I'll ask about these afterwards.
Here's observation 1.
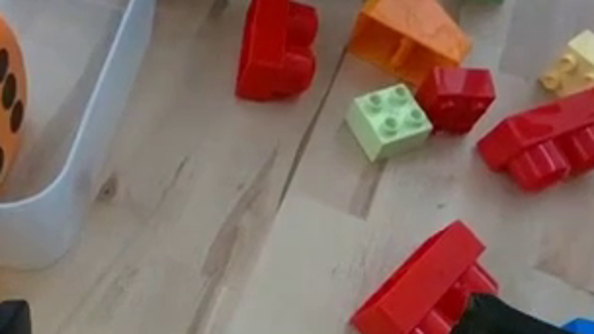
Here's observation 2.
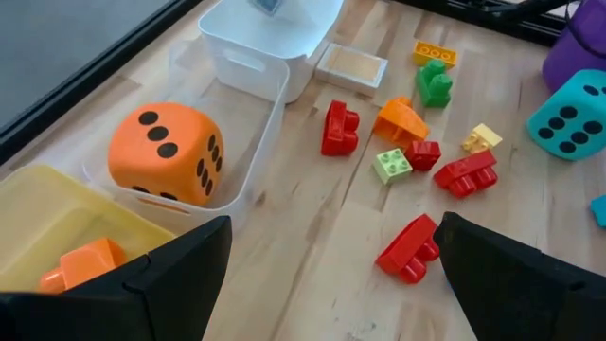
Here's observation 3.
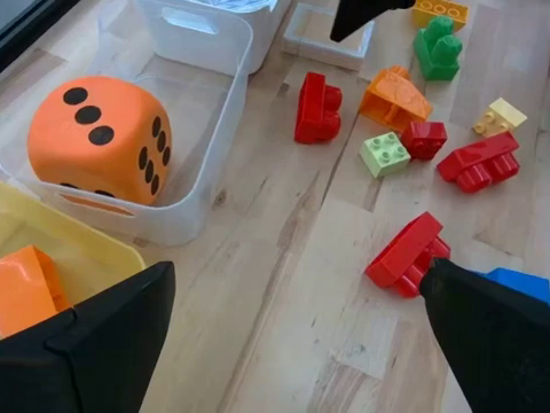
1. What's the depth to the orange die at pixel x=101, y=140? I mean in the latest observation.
Roughly 24.5 cm
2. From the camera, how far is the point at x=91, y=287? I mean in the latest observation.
Roughly 28.4 cm
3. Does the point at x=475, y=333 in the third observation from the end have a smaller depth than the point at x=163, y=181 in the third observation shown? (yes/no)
Yes
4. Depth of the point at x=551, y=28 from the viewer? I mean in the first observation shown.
Roughly 44.6 cm
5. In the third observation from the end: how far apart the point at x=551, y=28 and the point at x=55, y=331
Roughly 35.9 cm
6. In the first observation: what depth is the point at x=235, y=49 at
Roughly 38.2 cm
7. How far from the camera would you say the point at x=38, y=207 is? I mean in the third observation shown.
Roughly 26.6 cm
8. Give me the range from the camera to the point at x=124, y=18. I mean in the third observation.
Roughly 42.9 cm
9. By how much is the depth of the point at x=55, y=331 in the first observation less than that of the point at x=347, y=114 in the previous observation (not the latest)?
10.3 cm
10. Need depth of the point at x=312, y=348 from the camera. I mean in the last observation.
Roughly 27.5 cm
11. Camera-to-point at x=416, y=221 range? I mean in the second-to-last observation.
Roughly 30.4 cm
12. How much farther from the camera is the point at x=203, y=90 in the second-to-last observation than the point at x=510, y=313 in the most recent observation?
34.4 cm
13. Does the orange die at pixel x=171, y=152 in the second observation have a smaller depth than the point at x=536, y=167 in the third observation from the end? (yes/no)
Yes
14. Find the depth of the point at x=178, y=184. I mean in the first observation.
Roughly 32.8 cm
